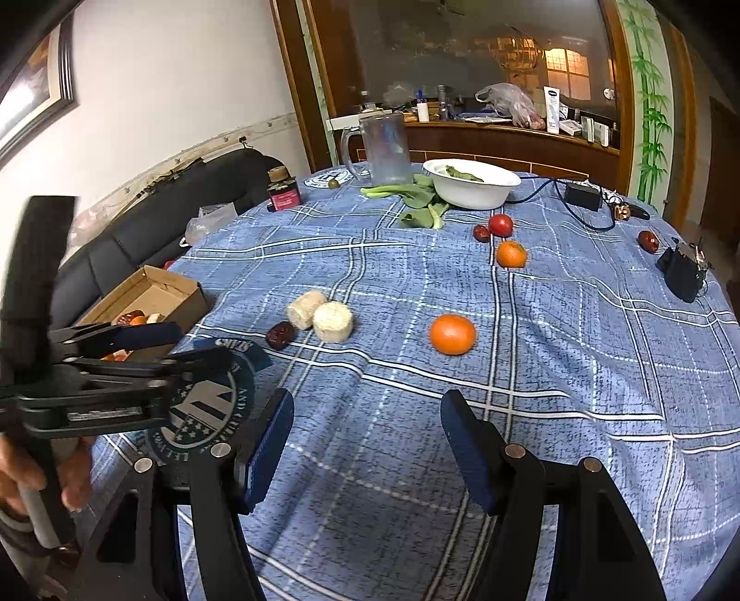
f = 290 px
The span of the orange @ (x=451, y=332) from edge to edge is 0.034 m.
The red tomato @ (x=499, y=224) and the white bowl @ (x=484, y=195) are 0.066 m apart.
